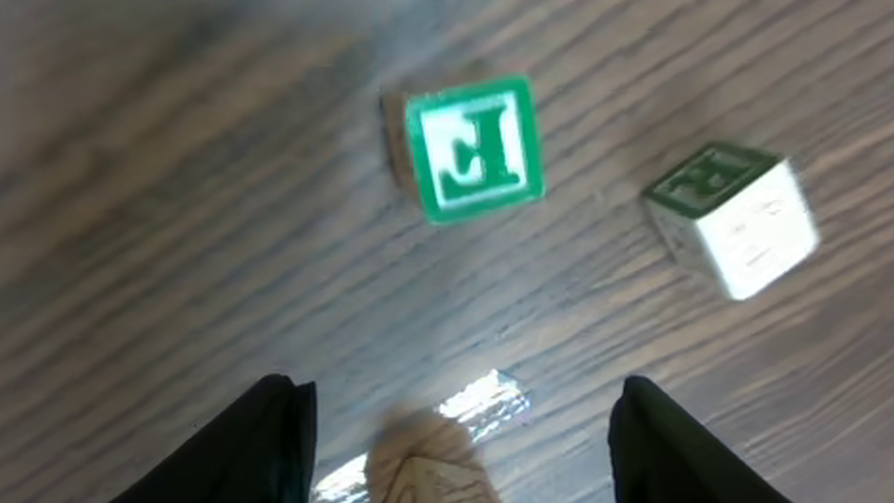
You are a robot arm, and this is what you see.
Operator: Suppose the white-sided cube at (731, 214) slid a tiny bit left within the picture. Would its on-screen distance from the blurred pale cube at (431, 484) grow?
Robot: no
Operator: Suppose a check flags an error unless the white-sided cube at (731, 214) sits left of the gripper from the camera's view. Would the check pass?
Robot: no
